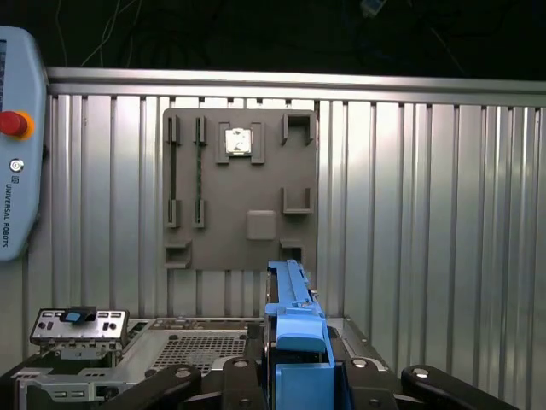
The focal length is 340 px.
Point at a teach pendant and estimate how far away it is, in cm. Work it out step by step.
Position in the image: (17, 145)
Edge pixels: (23, 30), (23, 249)
Span in the image = 249 − 30 = 219 px
Actual span ≈ 27.7 cm
Depth = focal length × actual span ÷ span in the image = 340 × 27.7 ÷ 219 = 43.0 cm
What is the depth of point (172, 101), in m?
0.464
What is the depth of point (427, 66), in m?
1.319
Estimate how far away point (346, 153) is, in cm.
47.2
